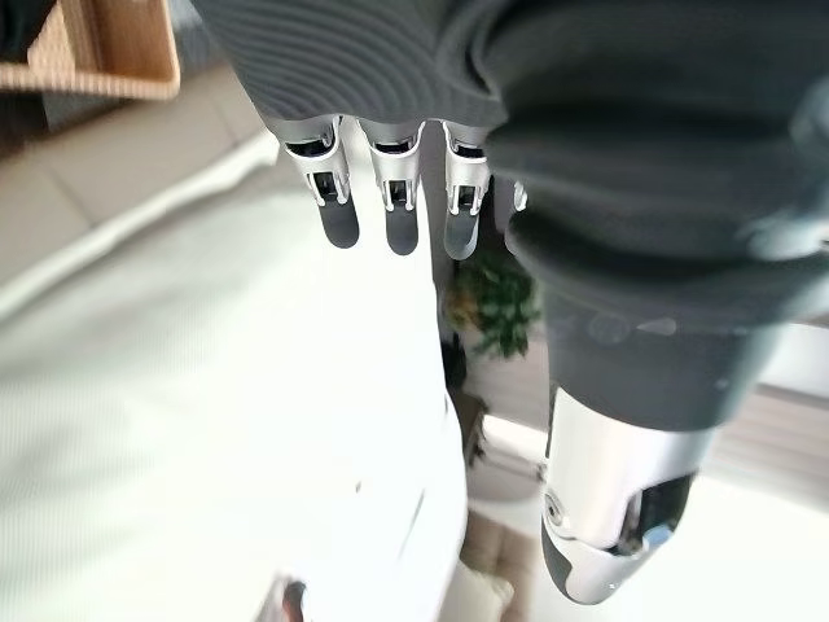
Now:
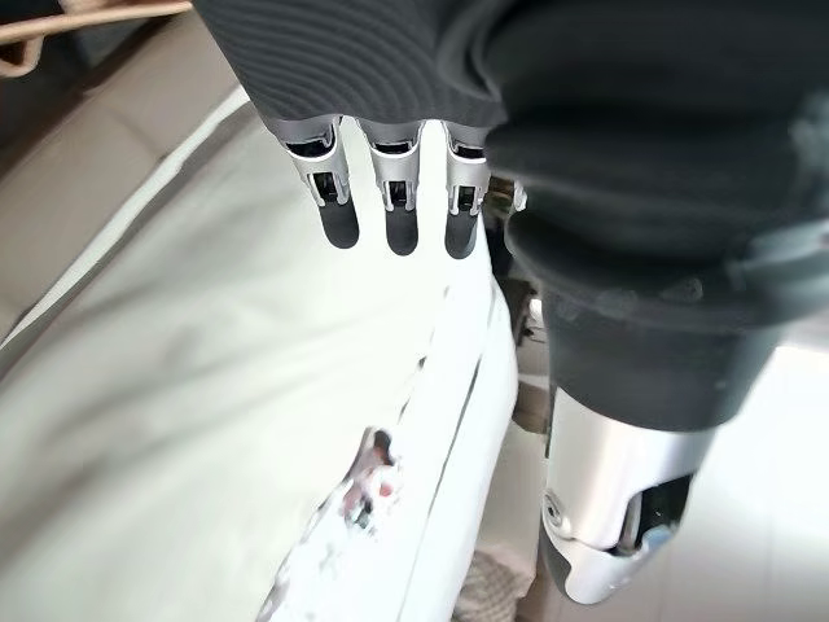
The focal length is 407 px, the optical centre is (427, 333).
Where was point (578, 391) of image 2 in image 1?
on the gripper
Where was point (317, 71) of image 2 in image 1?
on the gripper
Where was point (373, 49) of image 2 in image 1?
on the gripper
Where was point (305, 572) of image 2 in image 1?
out of view
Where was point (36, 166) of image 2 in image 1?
out of view
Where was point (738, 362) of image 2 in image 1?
on the gripper
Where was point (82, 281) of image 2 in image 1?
out of view
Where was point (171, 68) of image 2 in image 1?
[133, 142]
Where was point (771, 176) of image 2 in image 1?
on the gripper
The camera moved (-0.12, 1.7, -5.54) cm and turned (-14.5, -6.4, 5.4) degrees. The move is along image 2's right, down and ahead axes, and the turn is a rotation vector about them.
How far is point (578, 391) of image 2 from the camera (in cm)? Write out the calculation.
Same point in image 1: it moves with the camera, so can't triangulate
Estimated depth ≈ 6.7 cm
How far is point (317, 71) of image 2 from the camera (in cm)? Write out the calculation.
Same point in image 1: it moves with the camera, so can't triangulate
Estimated depth ≈ 7.3 cm
